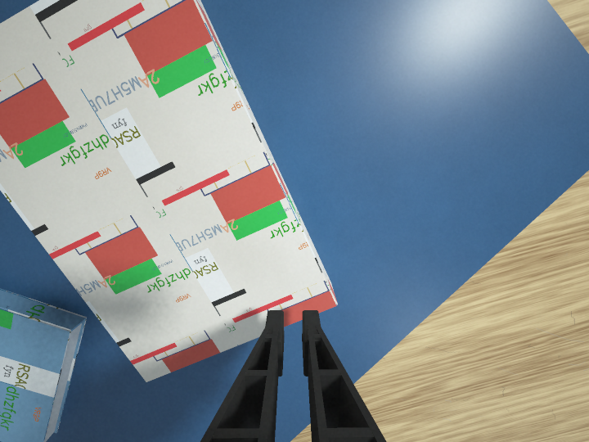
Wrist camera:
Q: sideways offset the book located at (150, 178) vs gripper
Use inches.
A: 3.1 inches left
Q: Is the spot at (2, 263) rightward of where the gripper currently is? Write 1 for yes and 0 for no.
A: 0
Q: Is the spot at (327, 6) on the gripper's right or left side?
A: Right
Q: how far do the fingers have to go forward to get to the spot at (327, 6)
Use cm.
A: 5.2 centimetres
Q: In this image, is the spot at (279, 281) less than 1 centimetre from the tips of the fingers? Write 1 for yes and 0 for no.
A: 0
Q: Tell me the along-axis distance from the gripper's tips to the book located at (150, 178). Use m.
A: 0.021 metres
